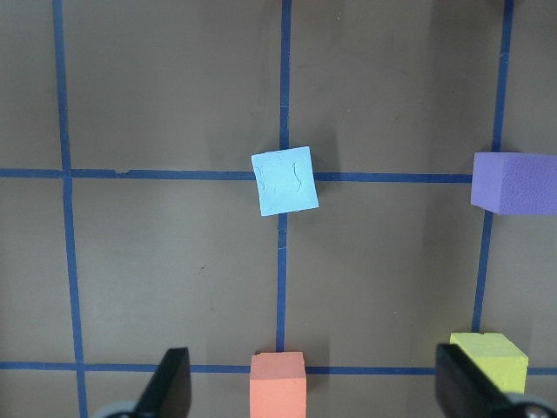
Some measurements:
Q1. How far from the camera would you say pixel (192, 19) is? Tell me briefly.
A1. About 42.8 centimetres from the camera.

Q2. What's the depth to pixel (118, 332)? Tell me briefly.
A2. Maybe 48.8 centimetres.

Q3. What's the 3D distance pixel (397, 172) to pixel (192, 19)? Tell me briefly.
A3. It's about 27.7 centimetres.

